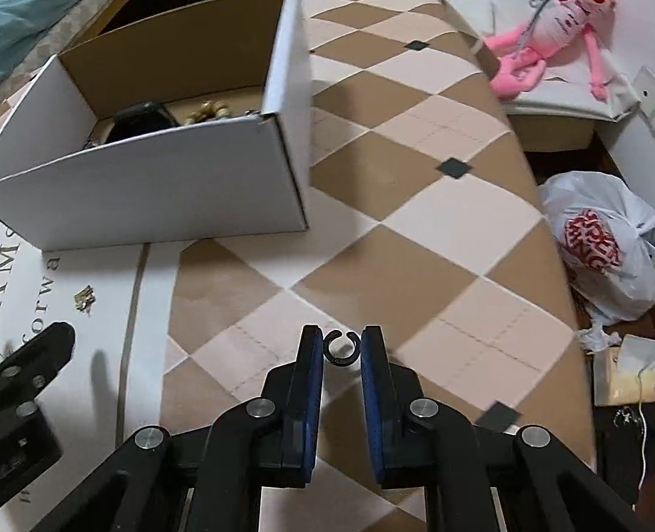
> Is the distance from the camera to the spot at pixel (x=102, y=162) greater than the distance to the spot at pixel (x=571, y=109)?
no
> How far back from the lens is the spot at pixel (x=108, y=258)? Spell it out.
seven inches
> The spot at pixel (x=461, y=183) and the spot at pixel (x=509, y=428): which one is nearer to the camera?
the spot at pixel (x=509, y=428)
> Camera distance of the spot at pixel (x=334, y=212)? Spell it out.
seven inches
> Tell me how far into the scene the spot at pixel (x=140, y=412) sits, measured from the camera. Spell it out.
five inches
